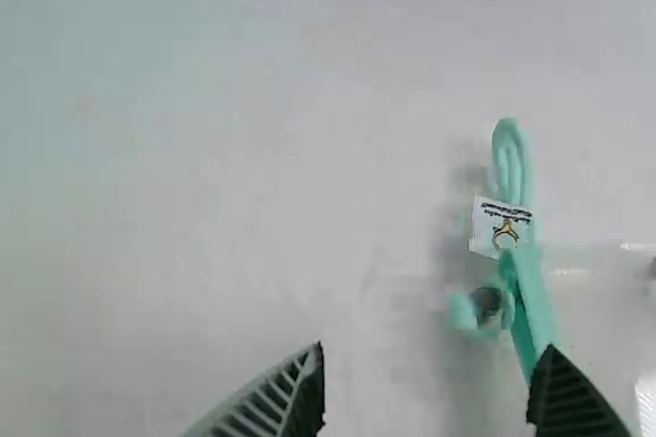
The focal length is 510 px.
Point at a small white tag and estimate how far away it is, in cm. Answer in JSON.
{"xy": [501, 223], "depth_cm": 21.5}
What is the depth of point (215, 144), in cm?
28.1
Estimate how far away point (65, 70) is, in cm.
31.9
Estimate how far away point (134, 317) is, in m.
0.239
